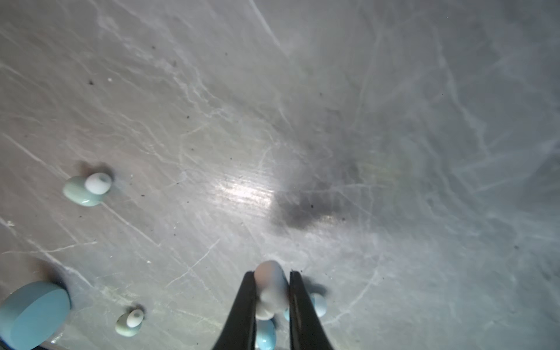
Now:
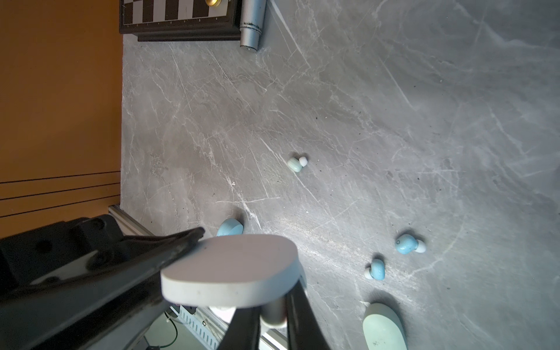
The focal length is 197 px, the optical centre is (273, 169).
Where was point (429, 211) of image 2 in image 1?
[329, 251]
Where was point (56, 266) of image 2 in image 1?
moved
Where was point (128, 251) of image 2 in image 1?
moved
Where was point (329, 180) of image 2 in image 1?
[164, 212]
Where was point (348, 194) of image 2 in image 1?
[201, 232]
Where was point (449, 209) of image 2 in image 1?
[357, 248]
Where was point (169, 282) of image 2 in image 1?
moved
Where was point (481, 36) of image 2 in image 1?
out of view
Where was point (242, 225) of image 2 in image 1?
[63, 287]
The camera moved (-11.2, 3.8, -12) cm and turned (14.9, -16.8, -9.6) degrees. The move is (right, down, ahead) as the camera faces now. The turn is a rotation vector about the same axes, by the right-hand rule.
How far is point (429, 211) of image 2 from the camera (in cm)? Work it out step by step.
In image 1: (329, 251)
Lens distortion: small
With the camera's turn undone = (329, 251) rotated by (-14.9, 16.8, 9.6) degrees = (392, 357)
Disparity in y = 357 - 211 = 146 px
Pixels from centre = 357 - 169 = 188 px
Depth = (focal length × move down - pixels from centre × move ahead) / disparity = (197 × 3.8 - 188 × (-12)) / 146 = (748.6 - (-2256)) / 146 = 3004.6 / 146 = 20.6 cm
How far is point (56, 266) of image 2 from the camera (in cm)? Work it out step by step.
In image 1: it moved, so can't triangulate
Depth ≈ 10.4 cm
